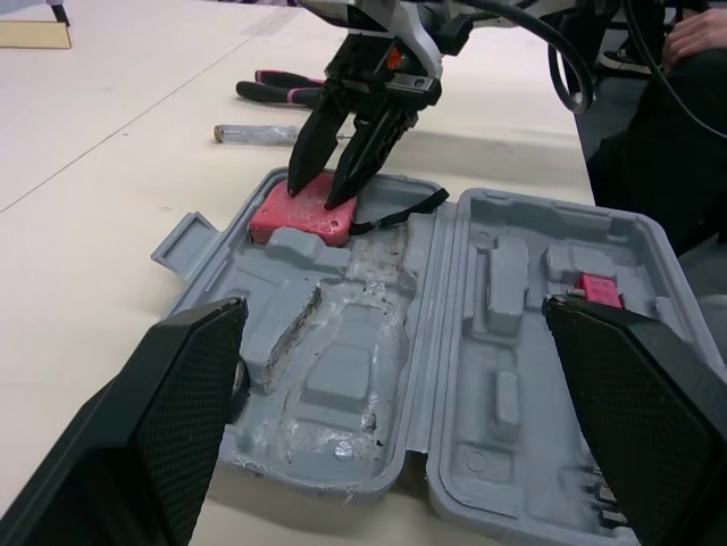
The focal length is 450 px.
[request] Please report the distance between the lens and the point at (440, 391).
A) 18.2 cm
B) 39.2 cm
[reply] A
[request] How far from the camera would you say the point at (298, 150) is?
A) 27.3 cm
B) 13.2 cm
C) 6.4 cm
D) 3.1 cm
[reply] A
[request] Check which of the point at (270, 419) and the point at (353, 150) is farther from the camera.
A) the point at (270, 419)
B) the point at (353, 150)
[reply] B
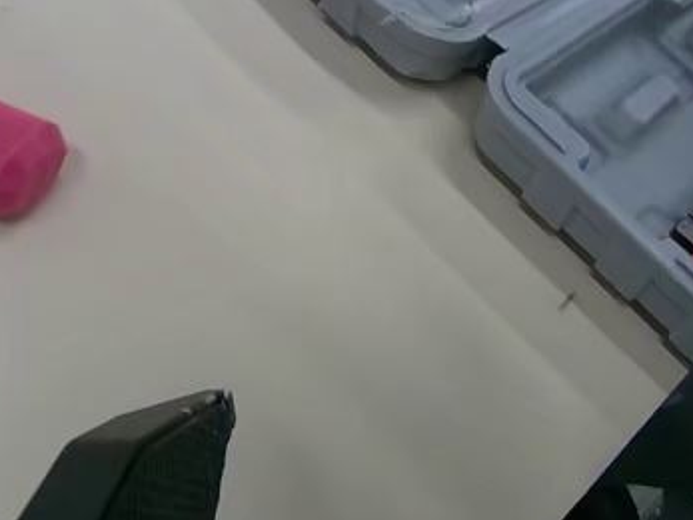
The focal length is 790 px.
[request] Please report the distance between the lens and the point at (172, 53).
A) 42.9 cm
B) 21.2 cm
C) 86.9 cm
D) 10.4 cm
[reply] B
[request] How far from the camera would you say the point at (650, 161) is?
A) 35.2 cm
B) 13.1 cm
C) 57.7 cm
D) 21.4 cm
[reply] D
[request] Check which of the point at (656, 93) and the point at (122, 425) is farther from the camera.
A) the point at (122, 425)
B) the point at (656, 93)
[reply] B
